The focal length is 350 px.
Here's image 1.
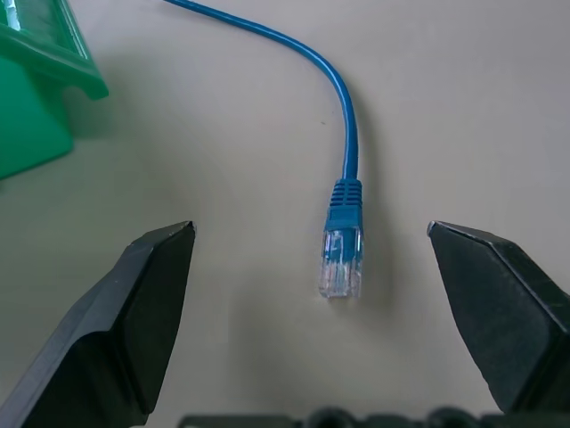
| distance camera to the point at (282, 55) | 17 cm |
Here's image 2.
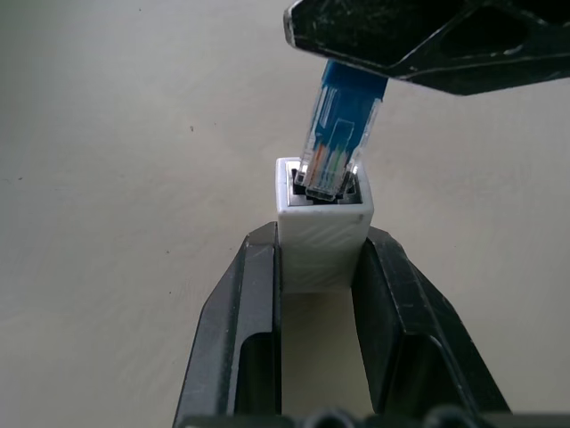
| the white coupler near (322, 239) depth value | 8 cm |
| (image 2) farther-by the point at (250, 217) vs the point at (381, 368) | 4 cm |
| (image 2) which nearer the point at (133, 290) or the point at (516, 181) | the point at (133, 290) |
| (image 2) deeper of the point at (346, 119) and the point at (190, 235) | the point at (190, 235) |
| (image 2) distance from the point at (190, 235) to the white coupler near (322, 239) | 4 cm |
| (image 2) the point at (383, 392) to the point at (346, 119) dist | 5 cm |
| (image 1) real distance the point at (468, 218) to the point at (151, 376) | 10 cm |
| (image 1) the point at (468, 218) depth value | 11 cm |
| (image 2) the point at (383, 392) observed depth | 7 cm |
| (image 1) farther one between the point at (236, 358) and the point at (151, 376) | the point at (236, 358) |
